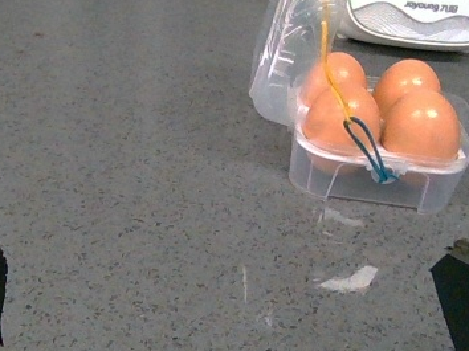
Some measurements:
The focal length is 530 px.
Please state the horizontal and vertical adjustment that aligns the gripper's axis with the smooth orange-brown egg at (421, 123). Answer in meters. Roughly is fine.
In gripper coordinates, pointing the fingers straight at the smooth orange-brown egg at (421, 123) calls for a shift of 0.13 meters to the right and 0.06 meters down.
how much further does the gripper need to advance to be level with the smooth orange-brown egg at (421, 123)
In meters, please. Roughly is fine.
For the fingertips to be even with the smooth orange-brown egg at (421, 123), the arm must advance 0.18 meters.
